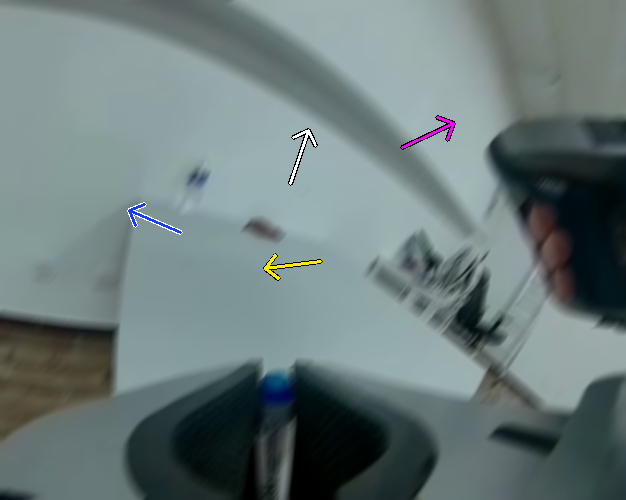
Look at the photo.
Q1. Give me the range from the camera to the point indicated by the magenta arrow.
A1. 129.6 cm

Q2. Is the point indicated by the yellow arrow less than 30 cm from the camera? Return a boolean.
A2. false

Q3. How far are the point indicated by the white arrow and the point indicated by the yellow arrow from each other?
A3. 64.1 cm

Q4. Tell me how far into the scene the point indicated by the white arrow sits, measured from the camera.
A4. 92.5 cm

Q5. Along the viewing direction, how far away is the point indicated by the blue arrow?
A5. 65.8 cm

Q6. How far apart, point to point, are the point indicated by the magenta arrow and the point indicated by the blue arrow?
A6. 179.9 cm

